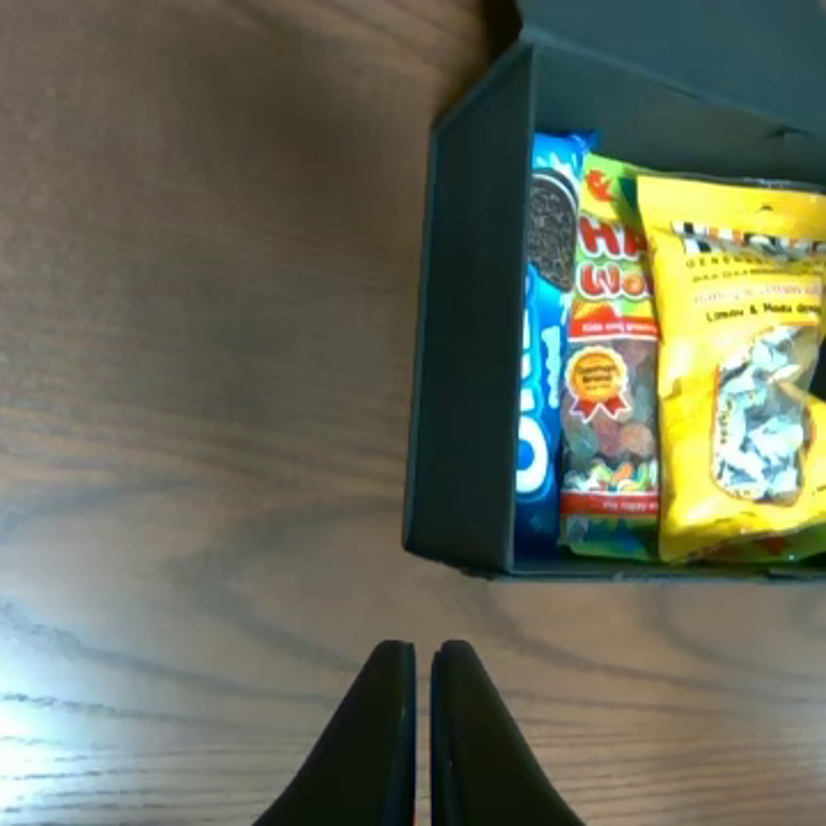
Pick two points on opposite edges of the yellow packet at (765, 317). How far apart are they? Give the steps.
Physical size ≈ 15.1 cm
Edges: (758, 187), (778, 533)
Size in the image = sqrt((778 - 758)^2 + (533 - 187)^2) = 347 px
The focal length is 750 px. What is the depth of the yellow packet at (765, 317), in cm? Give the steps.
Depth = focal length * physical size / size in the image = 750 * 15.1 / 347 = 32.6 cm
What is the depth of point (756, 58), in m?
0.310
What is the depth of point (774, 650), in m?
0.382
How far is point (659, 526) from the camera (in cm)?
30.9
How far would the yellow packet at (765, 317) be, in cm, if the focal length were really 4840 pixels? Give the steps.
Depth = focal length * physical size / size in the image = 4840 * 15.1 / 347 = 210.6 cm
